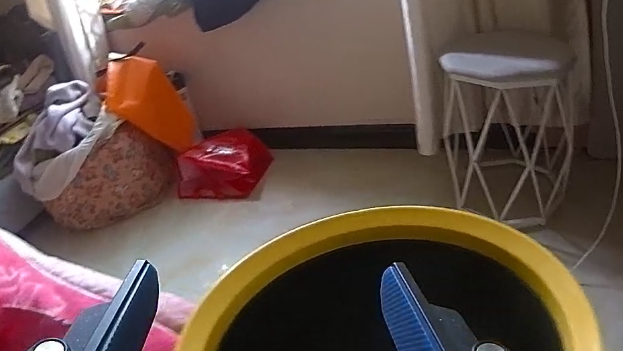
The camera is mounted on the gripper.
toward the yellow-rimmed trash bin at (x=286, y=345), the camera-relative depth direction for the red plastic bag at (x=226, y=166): closer
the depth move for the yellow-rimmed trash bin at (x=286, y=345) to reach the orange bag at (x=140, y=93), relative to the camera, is farther
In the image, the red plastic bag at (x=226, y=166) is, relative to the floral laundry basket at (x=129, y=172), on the right.
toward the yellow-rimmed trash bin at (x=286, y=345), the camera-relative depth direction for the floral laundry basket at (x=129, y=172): closer
